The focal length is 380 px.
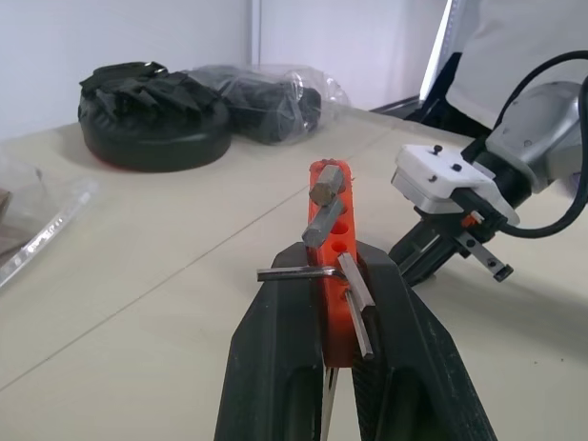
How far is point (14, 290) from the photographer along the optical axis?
27.7 cm

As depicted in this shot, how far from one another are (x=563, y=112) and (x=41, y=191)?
434 mm

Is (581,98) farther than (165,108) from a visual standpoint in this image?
No

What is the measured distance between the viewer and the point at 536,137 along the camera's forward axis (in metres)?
0.24

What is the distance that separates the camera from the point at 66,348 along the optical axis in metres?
0.24

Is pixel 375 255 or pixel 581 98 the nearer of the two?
pixel 375 255

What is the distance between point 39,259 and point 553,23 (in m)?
0.69

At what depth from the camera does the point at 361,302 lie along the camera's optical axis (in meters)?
0.07

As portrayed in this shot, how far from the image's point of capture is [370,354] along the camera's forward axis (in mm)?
61

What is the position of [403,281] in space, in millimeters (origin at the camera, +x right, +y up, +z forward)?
(21, -12, 74)

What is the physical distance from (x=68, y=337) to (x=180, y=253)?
0.356 ft

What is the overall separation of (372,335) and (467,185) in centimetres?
18.5

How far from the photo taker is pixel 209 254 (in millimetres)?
331

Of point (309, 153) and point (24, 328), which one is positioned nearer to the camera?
point (24, 328)

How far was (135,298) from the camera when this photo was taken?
28.0 cm

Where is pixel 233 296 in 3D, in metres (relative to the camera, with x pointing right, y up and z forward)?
(-0.047, -0.059, 0.291)

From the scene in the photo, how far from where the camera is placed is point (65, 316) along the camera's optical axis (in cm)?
26.0

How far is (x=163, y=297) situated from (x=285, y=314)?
0.798 feet

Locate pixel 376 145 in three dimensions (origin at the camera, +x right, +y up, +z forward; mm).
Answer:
(135, 123, 619)

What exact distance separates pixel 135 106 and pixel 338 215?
43.9cm

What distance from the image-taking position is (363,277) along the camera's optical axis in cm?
7.7

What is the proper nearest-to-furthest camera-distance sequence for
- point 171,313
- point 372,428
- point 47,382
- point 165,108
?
point 372,428 < point 47,382 < point 171,313 < point 165,108

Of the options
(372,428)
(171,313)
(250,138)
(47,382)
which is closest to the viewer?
(372,428)
